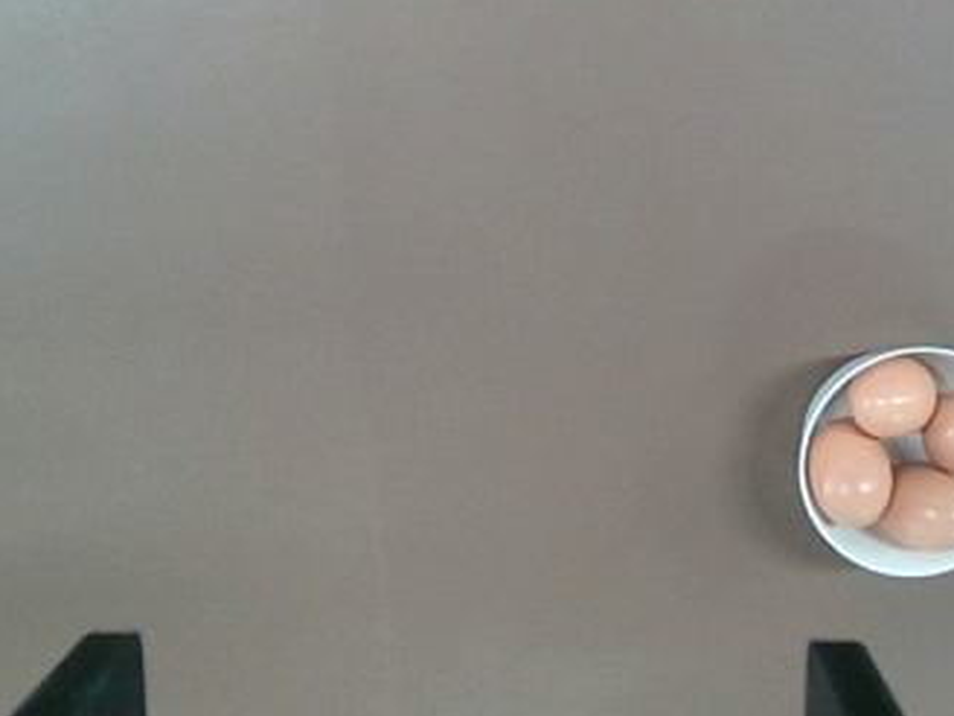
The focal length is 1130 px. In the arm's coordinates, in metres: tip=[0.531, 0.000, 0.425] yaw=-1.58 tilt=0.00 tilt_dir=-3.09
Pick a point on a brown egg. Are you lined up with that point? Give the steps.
Brown egg: at (847, 467)
Where the gripper would land: (531, 273)
Error right in the picture: about 0.156 m
Error up in the picture: about -0.094 m
Picture right, in the arm's axes = (cos(yaw), sin(yaw)) = (cos(-1.58), sin(-1.58)) = (-0.009, -1.000)
Picture up, in the arm's axes = (-sin(yaw), cos(yaw)) = (1.000, -0.009)
Move = error right * picture right + error up * picture up = 0.156 * (-0.009, -1.000) + (-0.094) * (1.000, -0.009) = (-0.095, -0.155) m
New position = tip + move = (0.531, 0.000) + (-0.095, -0.155) = (0.436, -0.155) m
Distance to move = sqrt((-0.095)^2 + (-0.155)^2) = 0.182 m
Lined up (within 0.02 m)? 0.182 >= 0.02, so no
